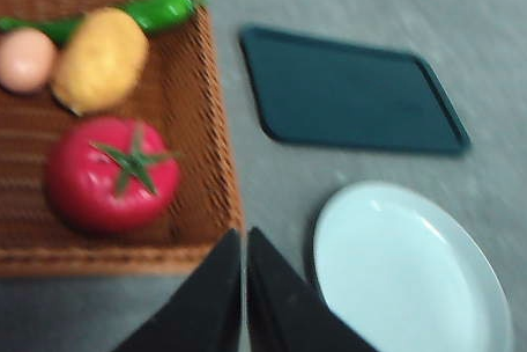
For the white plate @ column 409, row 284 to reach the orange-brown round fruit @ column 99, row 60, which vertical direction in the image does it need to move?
up
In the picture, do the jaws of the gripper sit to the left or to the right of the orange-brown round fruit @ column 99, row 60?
right
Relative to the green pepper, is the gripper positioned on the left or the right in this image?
right
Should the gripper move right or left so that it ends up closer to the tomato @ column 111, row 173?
left
